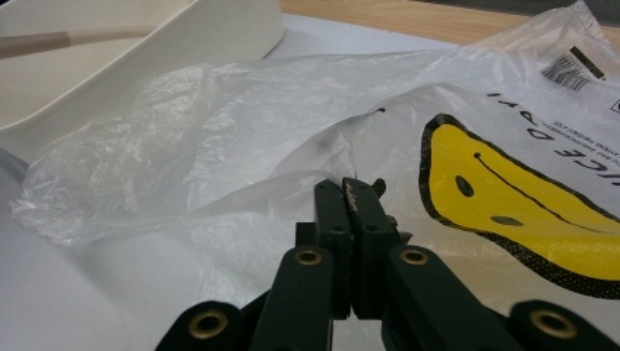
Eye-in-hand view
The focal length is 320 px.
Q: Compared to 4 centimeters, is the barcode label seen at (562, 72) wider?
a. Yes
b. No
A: b. No
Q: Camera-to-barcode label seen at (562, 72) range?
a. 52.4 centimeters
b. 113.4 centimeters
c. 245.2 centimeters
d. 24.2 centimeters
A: d. 24.2 centimeters
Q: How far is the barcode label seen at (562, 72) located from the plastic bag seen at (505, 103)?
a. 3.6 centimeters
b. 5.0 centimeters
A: b. 5.0 centimeters
